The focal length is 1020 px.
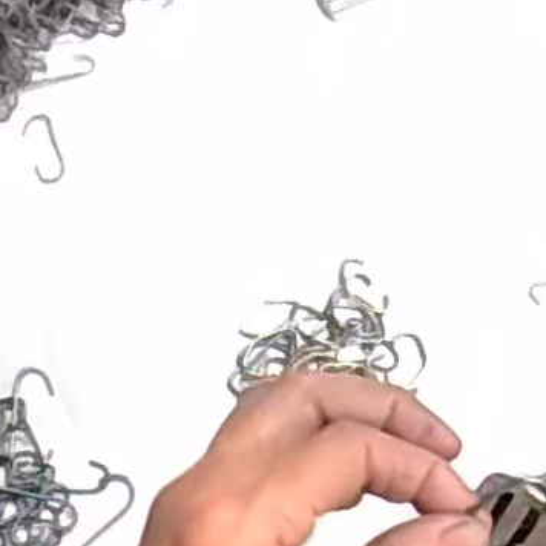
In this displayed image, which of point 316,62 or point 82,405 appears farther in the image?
point 316,62

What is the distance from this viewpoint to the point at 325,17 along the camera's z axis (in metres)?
0.568

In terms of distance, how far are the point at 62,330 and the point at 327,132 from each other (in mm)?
172

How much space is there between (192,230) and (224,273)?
29mm

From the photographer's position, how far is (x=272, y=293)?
0.490m

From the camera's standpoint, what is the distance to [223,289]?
19.45 inches

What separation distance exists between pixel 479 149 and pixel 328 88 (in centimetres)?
8.6

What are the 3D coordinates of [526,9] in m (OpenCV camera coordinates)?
(0.139, -0.144, 0.569)

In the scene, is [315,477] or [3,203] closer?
[315,477]

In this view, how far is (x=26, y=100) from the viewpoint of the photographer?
538 mm

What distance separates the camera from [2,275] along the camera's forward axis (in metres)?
0.495

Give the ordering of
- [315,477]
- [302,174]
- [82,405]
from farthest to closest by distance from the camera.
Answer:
[302,174] → [82,405] → [315,477]

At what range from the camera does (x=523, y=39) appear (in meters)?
0.562

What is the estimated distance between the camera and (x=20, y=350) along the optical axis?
1.566ft

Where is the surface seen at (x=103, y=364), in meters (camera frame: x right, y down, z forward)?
(-0.079, 0.043, 0.477)

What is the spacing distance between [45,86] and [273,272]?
163mm

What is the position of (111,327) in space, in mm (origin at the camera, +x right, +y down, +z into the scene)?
(-77, 26, 485)

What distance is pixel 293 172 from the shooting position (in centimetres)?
52.3

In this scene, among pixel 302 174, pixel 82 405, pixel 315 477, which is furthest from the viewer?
pixel 302 174

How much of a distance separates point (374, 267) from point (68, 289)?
0.149 metres

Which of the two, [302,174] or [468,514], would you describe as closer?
[468,514]

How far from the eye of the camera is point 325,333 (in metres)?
0.479

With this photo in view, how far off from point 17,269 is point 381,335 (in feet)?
0.587
